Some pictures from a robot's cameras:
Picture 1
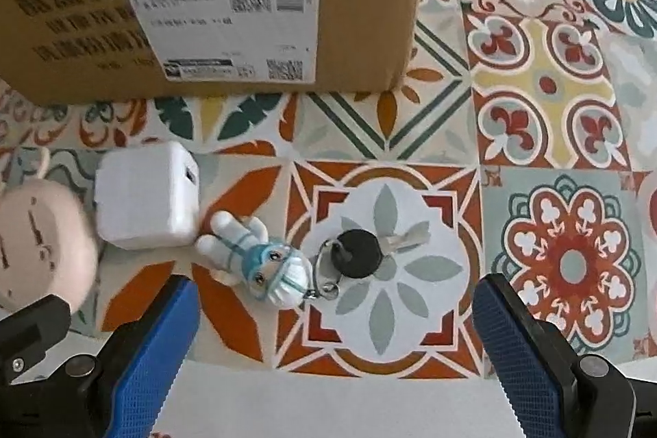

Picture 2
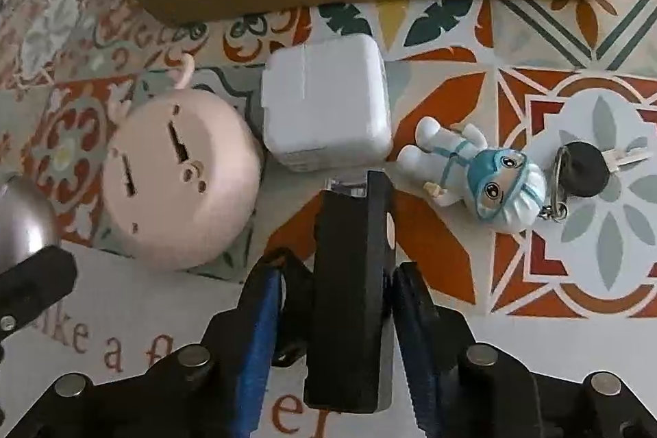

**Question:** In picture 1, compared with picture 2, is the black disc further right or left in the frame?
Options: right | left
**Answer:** left

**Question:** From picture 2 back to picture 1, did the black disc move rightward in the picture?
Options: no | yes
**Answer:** no

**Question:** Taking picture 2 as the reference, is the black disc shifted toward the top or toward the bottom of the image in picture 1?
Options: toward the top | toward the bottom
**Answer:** toward the bottom

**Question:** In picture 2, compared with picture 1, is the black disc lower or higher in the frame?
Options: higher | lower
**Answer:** higher

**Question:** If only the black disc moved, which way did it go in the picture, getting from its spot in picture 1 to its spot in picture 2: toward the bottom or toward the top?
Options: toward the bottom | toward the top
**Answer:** toward the top

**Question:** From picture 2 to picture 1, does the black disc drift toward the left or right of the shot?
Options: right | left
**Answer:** left

